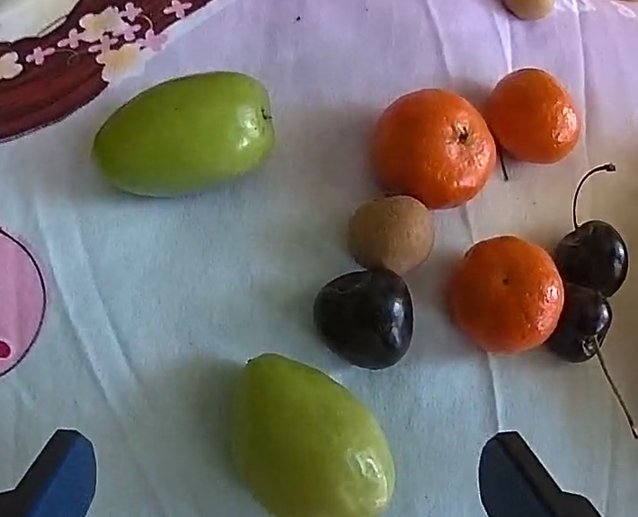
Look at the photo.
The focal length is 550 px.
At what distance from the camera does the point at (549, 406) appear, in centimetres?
Roughly 17.3 centimetres from the viewpoint.
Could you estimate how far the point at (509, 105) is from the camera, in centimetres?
Roughly 18.6 centimetres from the viewpoint.
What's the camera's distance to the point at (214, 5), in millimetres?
Roughly 194 millimetres.
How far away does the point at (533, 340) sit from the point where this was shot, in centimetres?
16.0 centimetres or so.
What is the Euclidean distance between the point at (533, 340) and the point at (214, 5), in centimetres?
They're about 16.5 centimetres apart.
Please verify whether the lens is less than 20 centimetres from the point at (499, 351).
Yes
